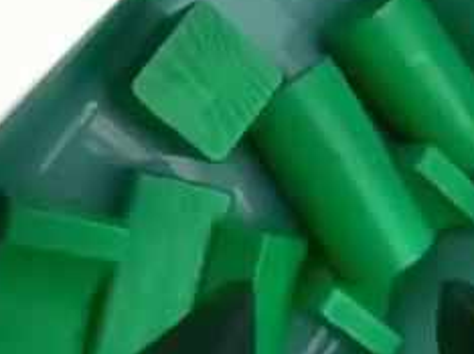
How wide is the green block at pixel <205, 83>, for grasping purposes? 3.2 cm
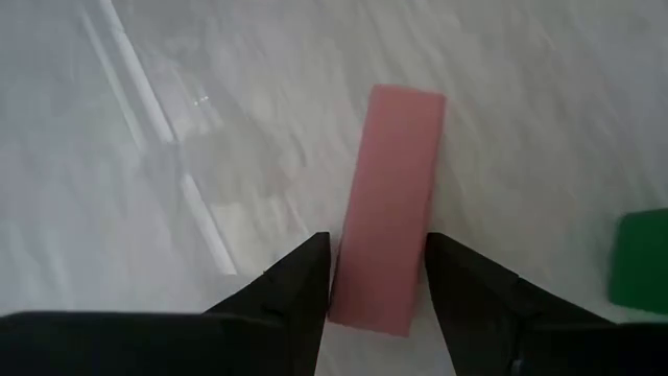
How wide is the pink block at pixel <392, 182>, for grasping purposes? 2.4 cm
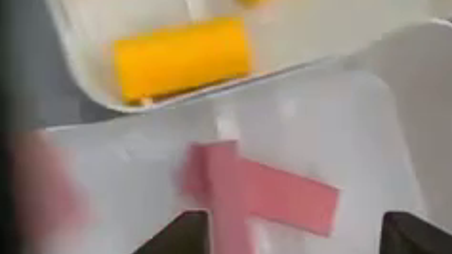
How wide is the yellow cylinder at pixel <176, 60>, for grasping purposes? 2.9 cm
